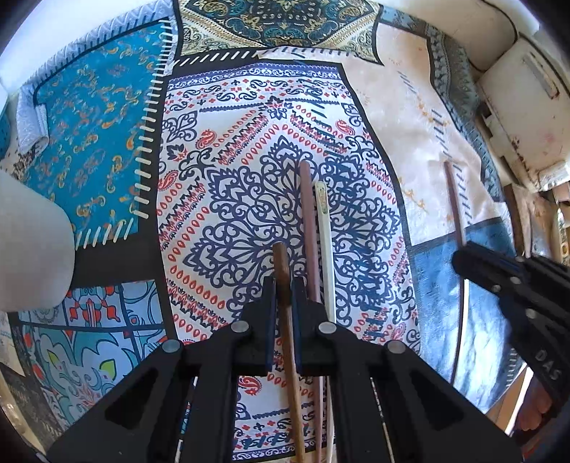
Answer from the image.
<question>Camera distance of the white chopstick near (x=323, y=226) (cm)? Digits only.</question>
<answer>14</answer>
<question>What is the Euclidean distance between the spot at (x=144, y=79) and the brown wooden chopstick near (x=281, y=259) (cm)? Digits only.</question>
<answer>21</answer>
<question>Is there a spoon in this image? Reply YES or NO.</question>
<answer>NO</answer>
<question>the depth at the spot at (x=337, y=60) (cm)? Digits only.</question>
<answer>18</answer>
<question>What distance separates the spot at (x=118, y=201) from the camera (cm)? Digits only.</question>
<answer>12</answer>
